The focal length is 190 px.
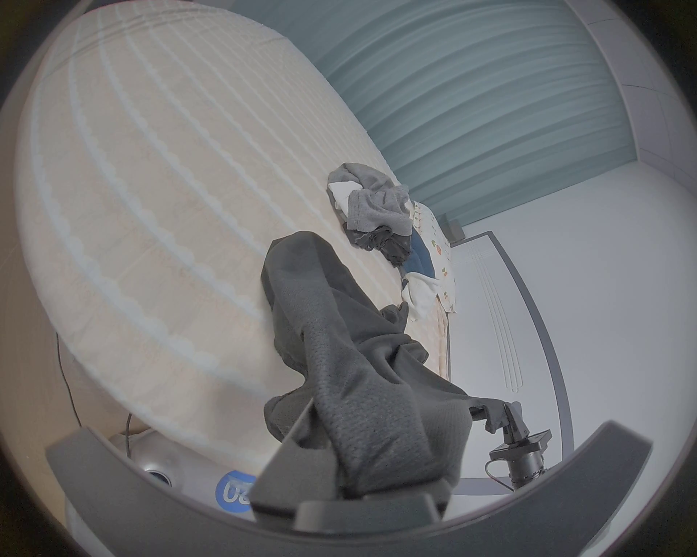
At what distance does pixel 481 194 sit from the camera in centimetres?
131.6

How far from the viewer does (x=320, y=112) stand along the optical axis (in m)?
0.549

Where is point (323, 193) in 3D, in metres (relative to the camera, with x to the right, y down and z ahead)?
(-0.054, -0.188, 0.398)

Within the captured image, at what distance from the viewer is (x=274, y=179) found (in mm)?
291

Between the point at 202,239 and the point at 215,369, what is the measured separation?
14.2 cm

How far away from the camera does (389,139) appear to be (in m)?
1.259

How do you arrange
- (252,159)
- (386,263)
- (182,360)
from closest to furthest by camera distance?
(182,360) → (252,159) → (386,263)

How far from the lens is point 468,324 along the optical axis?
2.592ft

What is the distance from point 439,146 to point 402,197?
4.120 feet

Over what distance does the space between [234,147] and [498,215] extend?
1831 millimetres

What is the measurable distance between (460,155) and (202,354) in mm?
1774

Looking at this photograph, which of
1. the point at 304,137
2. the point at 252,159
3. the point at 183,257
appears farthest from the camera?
the point at 304,137

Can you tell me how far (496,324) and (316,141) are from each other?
3.218ft

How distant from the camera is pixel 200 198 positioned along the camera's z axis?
18.4cm

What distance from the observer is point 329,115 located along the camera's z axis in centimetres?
60.4

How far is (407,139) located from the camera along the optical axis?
1221 mm

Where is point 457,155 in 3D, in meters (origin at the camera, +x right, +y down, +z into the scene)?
(0.855, -0.961, 1.177)

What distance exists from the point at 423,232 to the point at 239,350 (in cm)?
91.6

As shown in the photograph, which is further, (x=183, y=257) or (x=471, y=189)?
(x=471, y=189)

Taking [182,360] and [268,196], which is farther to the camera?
[268,196]

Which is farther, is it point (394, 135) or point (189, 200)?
point (394, 135)

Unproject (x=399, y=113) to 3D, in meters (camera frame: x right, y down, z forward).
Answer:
(0.393, -1.244, 1.112)

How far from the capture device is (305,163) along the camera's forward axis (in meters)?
0.378
